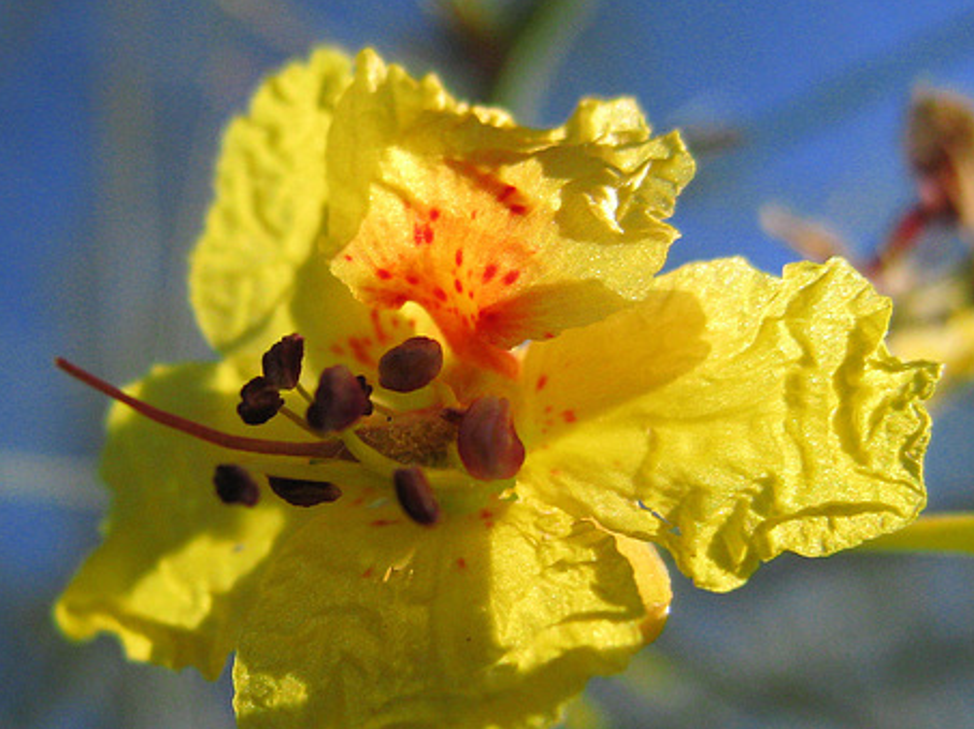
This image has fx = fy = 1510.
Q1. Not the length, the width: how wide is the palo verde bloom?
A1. 23 mm.

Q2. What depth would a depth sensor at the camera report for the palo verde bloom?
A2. 40 mm.

